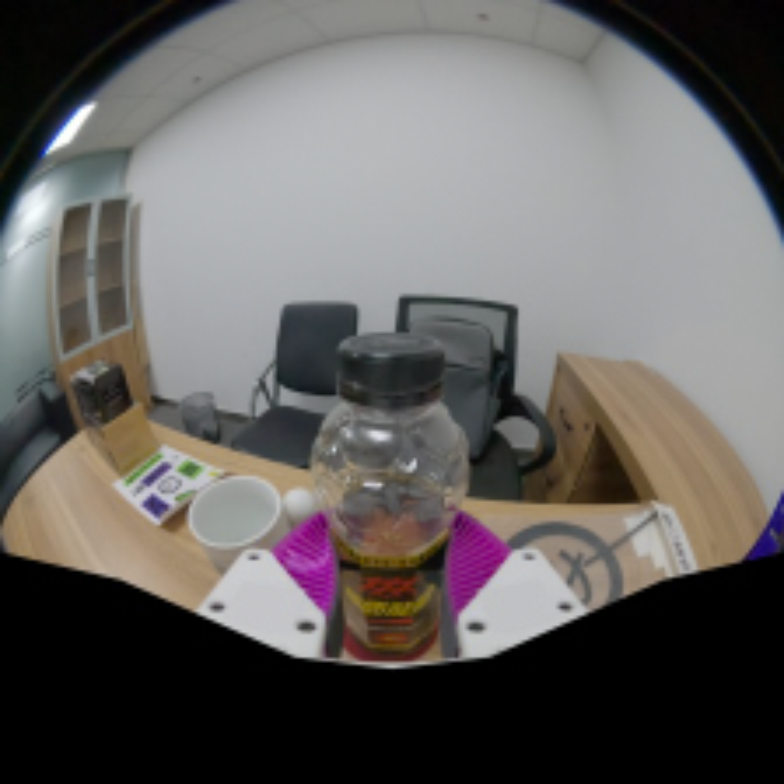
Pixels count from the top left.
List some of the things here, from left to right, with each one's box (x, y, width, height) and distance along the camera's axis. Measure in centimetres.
white cup: [189, 476, 98, 98], 25.1 cm
black office chair: [231, 301, 126, 168], 125.6 cm
white egg: [284, 486, 34, 42], 24.5 cm
black office chair: [396, 294, 160, 206], 89.0 cm
black backpack: [410, 318, 98, 140], 91.5 cm
wooden cabinet: [525, 364, 112, 140], 67.5 cm

